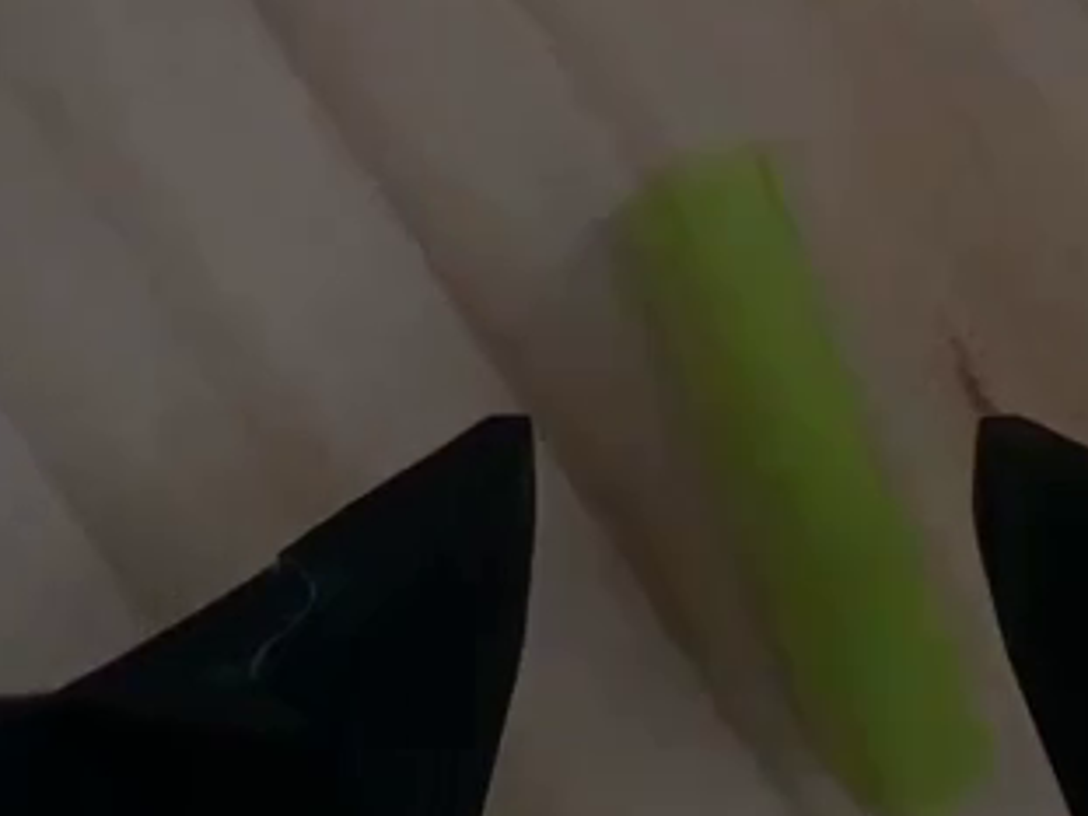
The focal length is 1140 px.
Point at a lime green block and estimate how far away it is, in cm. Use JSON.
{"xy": [708, 236], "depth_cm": 14.2}
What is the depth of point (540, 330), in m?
0.150
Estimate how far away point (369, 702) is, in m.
0.062
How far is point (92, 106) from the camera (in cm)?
14.5
